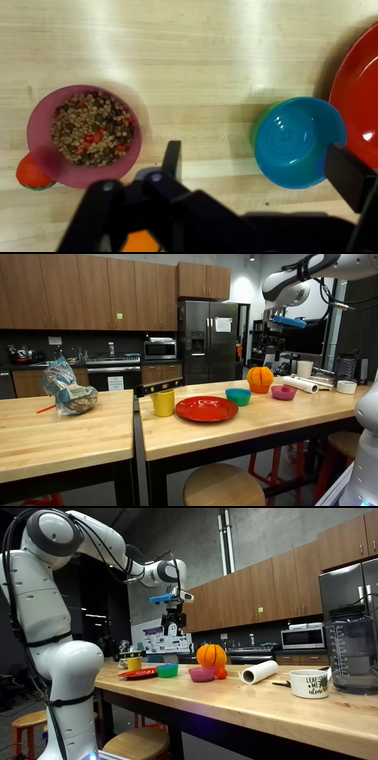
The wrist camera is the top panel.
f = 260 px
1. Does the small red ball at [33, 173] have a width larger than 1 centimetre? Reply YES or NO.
YES
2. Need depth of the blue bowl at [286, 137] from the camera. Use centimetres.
36.4
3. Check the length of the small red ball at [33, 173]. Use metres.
0.041
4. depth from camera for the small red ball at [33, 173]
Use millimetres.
296
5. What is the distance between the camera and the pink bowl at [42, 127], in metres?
0.294
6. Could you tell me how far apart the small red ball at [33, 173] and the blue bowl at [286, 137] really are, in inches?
12.4
